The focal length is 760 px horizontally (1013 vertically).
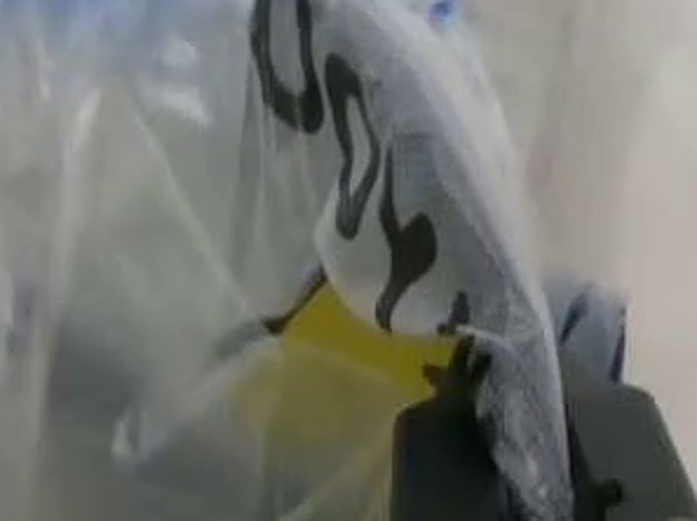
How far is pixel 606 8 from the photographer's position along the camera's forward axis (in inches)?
14.88

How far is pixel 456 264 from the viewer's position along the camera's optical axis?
0.11m

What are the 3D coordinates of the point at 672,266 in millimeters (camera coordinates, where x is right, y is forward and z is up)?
(185, 421, -2)

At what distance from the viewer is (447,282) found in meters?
0.11

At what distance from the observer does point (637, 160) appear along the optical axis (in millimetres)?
406

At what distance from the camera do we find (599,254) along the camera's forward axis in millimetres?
439

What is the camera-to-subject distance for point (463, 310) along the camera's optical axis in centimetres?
11.2

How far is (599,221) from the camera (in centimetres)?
43.1

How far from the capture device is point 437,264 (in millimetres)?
116

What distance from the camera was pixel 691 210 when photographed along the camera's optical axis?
0.40 m
